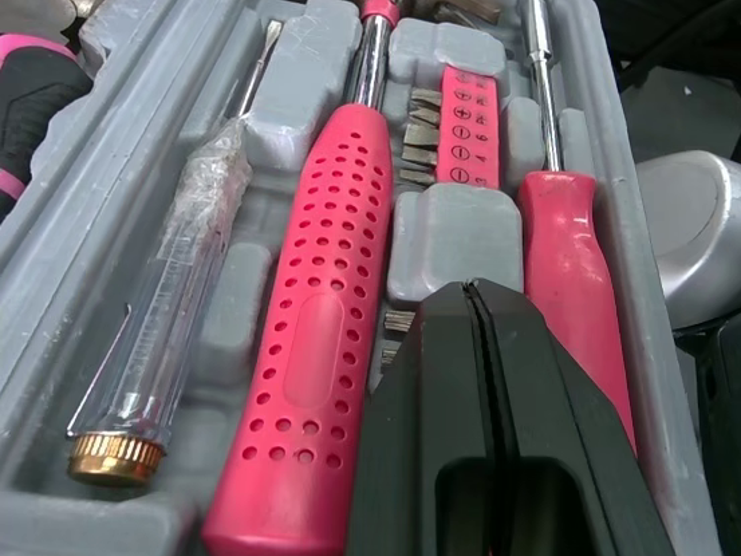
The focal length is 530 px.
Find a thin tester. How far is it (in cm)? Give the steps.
Pixel: (168, 296)
Edge pixels: (97, 483), (244, 157)
Apparent size = sqrt((244 - 97)^2 + (483 - 157)^2) = 358 px
Physical size: about 6.8 cm
Depth = focal length * physical size / apparent size = 530 * 6.8 / 358 = 10.1 cm
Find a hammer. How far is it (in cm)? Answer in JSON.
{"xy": [323, 336], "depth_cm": 9.1}
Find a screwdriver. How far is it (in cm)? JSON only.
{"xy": [570, 269], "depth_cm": 11.2}
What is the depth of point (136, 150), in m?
0.107
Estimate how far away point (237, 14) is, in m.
0.141
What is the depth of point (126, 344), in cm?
9.0
